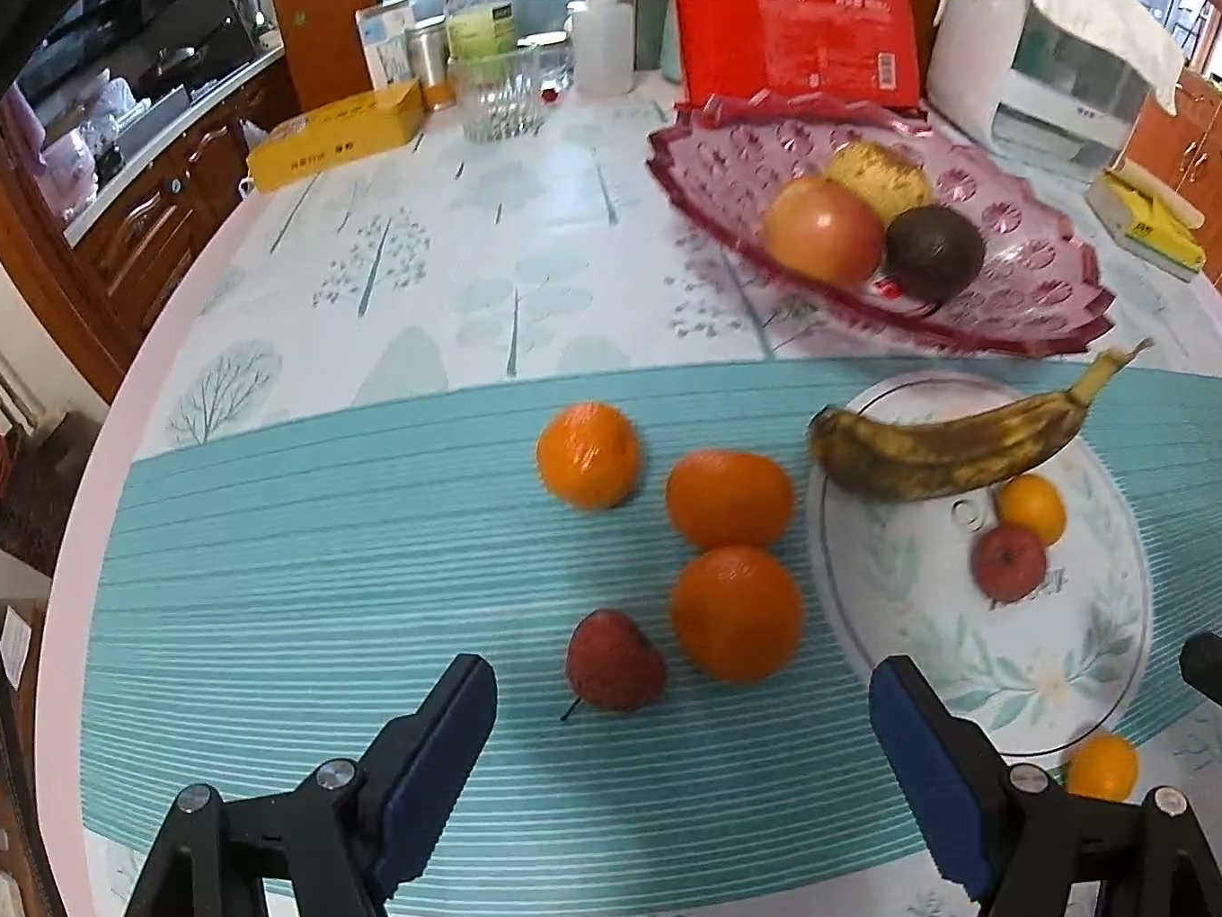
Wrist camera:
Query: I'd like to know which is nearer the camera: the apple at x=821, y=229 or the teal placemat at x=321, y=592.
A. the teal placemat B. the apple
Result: A. the teal placemat
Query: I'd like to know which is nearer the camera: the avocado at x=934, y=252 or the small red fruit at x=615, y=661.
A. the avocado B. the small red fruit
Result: B. the small red fruit
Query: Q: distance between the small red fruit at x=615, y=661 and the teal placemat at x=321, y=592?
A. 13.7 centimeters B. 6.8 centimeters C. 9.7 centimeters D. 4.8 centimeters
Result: A. 13.7 centimeters
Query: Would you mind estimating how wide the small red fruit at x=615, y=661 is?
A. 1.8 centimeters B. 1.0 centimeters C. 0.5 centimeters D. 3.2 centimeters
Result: D. 3.2 centimeters
